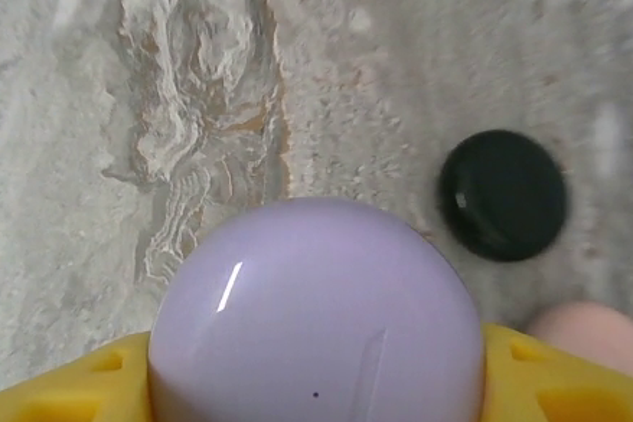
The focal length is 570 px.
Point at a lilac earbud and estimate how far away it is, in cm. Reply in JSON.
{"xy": [317, 340], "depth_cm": 7.4}
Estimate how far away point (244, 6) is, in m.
0.226
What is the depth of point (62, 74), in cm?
20.8
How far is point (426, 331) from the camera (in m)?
0.075
